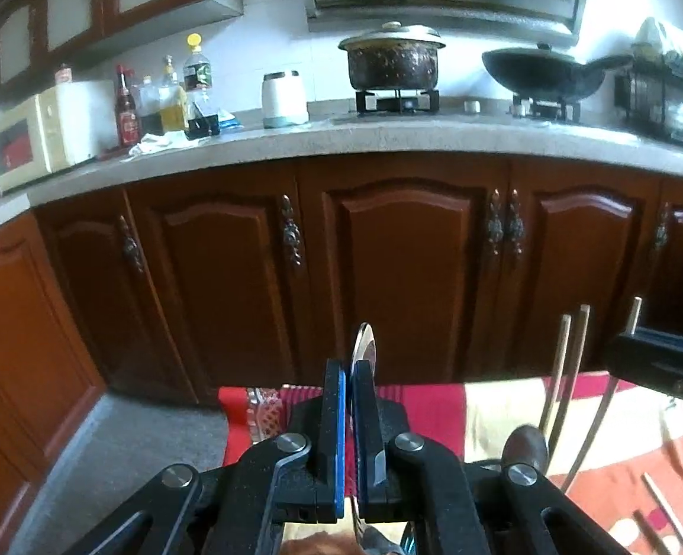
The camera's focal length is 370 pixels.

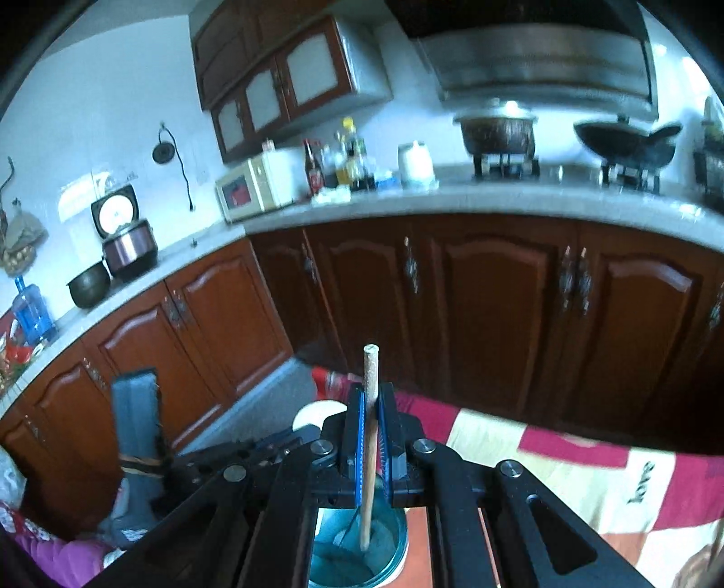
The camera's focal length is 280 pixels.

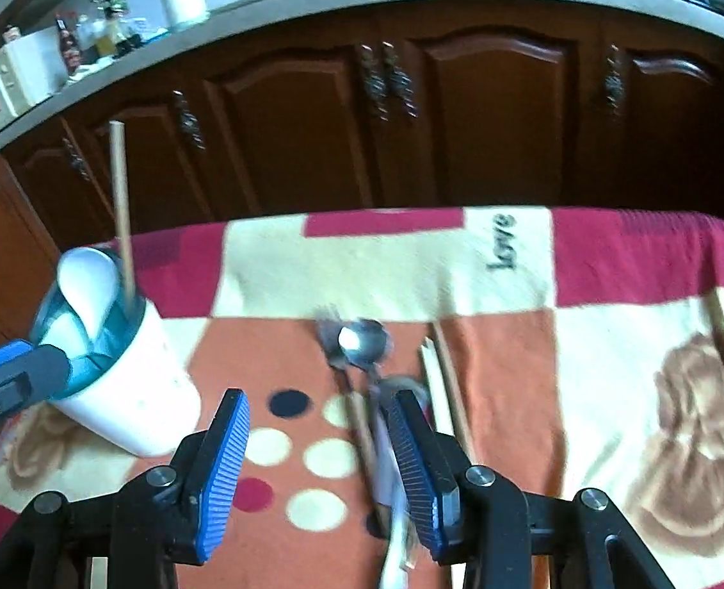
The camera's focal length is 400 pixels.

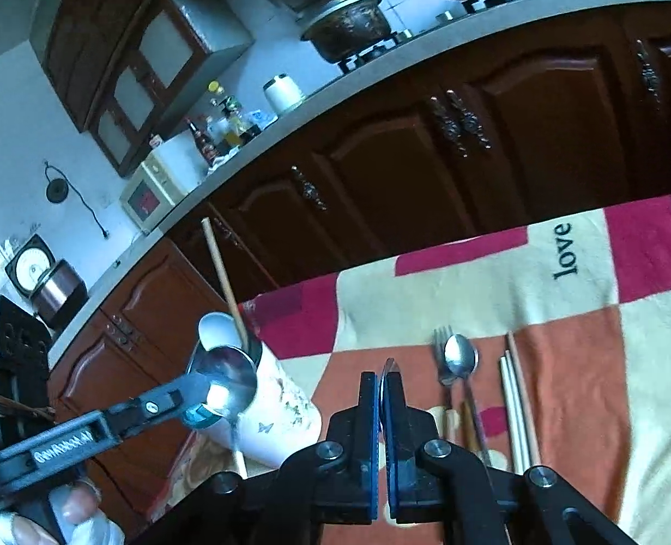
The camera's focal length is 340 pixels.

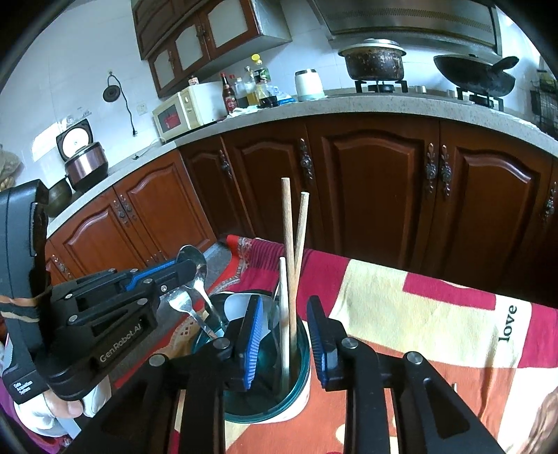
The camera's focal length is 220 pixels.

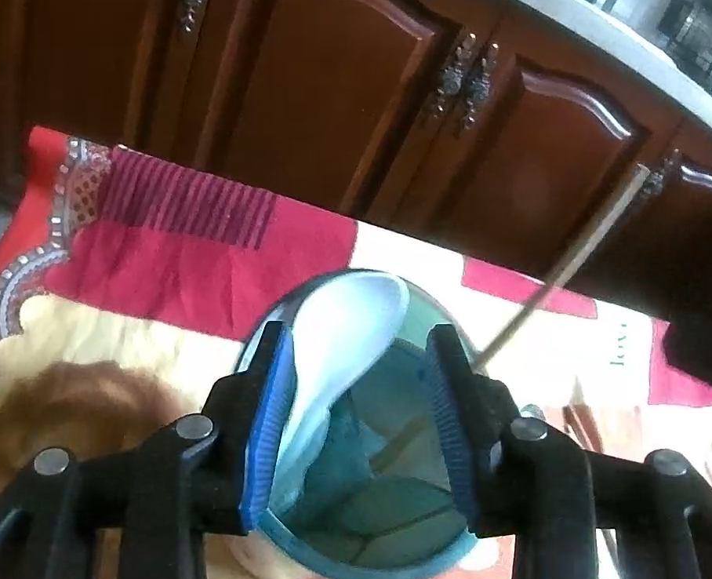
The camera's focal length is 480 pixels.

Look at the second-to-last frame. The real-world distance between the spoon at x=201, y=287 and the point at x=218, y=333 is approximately 5.9 cm.
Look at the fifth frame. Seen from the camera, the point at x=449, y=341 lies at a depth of 20.8 cm.
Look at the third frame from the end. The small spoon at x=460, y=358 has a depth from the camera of 29.4 cm.
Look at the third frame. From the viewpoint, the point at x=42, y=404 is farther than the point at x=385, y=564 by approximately 14.3 cm.
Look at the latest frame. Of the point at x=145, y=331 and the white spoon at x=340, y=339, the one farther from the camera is the point at x=145, y=331.
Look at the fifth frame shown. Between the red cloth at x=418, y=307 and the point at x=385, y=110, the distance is 46.8 cm.
